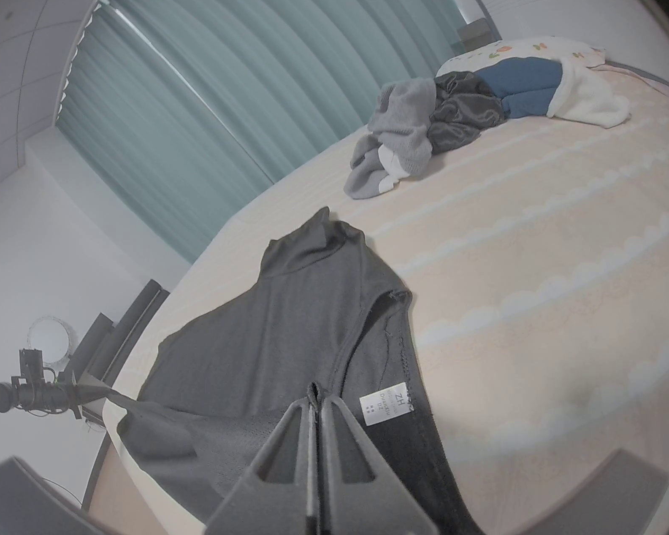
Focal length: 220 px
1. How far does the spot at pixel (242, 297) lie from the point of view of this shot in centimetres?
34.7
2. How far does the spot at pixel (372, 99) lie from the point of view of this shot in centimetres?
106.5
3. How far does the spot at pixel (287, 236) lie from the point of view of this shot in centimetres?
35.3
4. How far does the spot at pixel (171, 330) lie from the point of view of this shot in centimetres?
51.4
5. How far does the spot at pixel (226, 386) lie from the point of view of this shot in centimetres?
21.2
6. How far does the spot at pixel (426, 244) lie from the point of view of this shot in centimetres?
21.0
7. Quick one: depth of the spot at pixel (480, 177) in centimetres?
23.2
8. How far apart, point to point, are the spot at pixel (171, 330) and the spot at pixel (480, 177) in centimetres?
76.5
